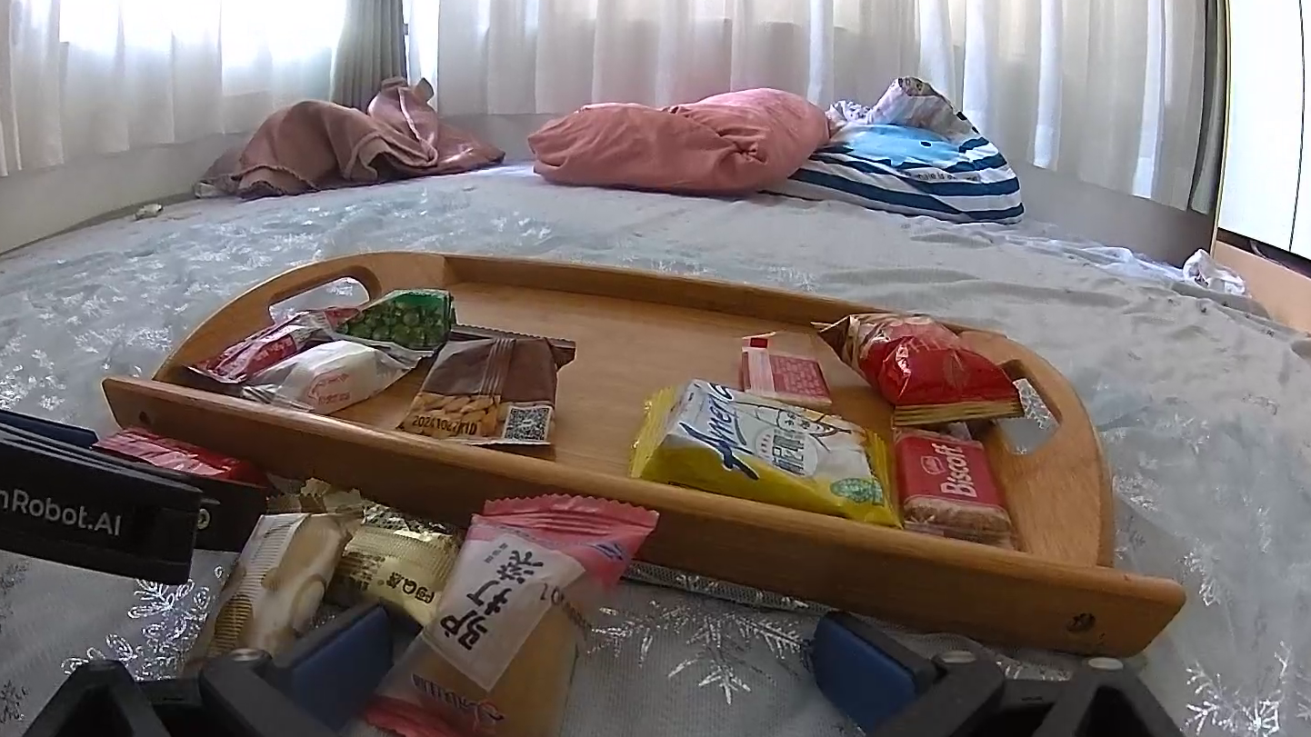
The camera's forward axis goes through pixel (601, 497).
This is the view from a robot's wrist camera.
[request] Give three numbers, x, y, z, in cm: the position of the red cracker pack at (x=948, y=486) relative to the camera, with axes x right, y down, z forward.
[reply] 10.8, 1.1, 19.4
